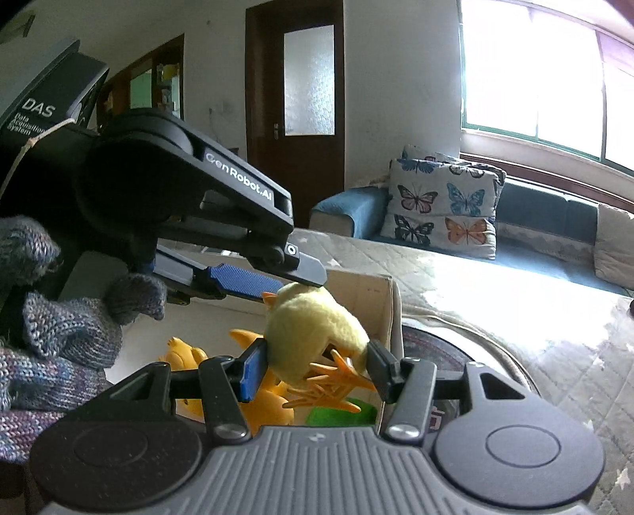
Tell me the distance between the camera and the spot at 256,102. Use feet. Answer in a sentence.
That's 6.9 ft.

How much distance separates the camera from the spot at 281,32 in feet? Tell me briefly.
6.2 ft or so.

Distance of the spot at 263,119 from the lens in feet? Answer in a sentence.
It's roughly 7.4 ft from the lens.

